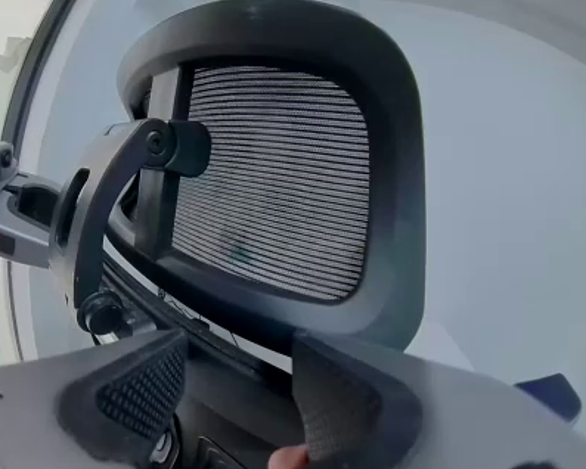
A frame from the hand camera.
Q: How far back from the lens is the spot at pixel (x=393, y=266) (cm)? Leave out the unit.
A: 11.1
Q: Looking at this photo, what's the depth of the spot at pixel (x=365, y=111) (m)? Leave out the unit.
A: 0.104
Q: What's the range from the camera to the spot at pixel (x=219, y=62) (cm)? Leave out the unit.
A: 9.8
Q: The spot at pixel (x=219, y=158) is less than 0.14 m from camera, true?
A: yes
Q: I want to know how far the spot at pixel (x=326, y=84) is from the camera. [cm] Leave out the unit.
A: 10.3
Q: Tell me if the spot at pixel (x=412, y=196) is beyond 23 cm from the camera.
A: no
